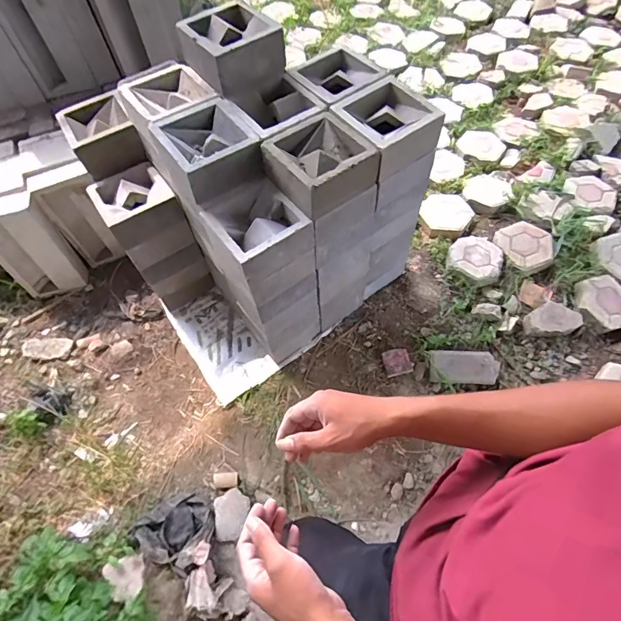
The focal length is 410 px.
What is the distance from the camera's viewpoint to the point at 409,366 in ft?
4.56

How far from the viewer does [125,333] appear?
1.51m

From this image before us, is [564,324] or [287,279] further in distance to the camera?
[564,324]

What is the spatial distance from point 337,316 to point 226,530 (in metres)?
0.76

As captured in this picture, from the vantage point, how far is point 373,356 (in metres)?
1.42

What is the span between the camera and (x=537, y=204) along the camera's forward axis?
1.66 m

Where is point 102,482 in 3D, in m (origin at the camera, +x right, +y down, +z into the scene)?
(-0.636, 0.525, 1.251)

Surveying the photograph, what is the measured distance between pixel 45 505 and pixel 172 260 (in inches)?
32.25

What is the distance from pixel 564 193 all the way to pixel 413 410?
171.0 cm

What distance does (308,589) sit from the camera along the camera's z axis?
37.8 cm

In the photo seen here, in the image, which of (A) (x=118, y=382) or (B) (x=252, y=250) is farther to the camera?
(A) (x=118, y=382)

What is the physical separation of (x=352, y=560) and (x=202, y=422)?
2.756 ft

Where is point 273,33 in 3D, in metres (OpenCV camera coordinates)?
(-0.086, -0.648, 0.957)

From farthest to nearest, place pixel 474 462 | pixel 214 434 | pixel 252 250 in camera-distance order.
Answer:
1. pixel 214 434
2. pixel 252 250
3. pixel 474 462

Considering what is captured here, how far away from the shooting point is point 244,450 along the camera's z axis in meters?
1.29

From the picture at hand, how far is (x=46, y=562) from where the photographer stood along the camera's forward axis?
1.00 metres

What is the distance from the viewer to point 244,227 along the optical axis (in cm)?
102.8

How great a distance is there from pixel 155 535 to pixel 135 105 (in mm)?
1139

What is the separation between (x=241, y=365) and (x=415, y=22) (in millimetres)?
2137

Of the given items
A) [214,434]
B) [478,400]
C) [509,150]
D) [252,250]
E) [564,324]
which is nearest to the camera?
[478,400]

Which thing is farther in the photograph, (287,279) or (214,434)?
(214,434)

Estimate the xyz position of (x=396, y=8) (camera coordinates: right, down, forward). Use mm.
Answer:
(485, -1703, 2307)

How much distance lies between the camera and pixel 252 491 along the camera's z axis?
1243 millimetres
